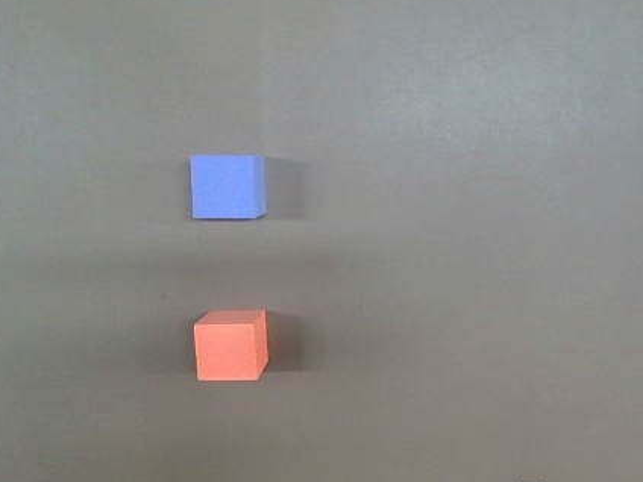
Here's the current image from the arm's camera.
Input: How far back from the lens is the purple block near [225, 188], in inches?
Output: 22.8
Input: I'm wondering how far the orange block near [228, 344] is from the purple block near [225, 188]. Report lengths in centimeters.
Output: 15.7
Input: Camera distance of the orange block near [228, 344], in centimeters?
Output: 60.1
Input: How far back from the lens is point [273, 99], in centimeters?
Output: 62.1
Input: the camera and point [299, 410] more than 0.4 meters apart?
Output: Yes.
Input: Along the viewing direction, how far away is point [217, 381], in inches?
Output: 26.4
